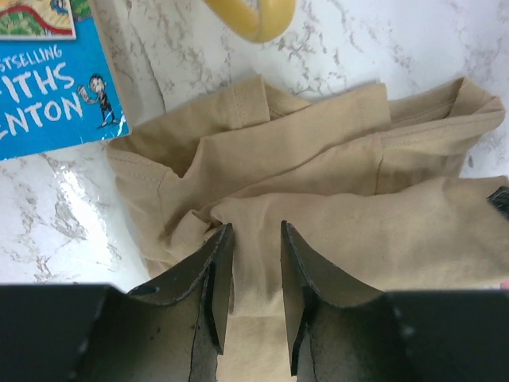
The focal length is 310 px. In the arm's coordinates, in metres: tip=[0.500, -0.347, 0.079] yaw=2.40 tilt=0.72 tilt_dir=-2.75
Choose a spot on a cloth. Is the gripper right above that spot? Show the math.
Cloth: pixel (359, 167)
Going straight down, the gripper lands at: (243, 218)
Offset right in the image ~ 0.091 m
Offset up in the image ~ 0.019 m
Image right, in the arm's axes = (cos(yaw), sin(yaw)) = (cos(2.40), sin(2.40)) = (-0.737, 0.675)
Image up, in the arm's axes = (-sin(yaw), cos(yaw)) = (-0.675, -0.737)
Move = offset right * image right + offset up * image up = 0.091 * (-0.737, 0.675) + 0.019 * (-0.675, -0.737) = (-0.080, 0.047) m
Goal = tip + move = (0.500, -0.347) + (-0.080, 0.047) = (0.420, -0.300) m
Distance to move = sqrt((-0.080)**2 + 0.047**2) = 0.093 m
Lined up (within 0.02 m)? 0.093 >= 0.02, so no
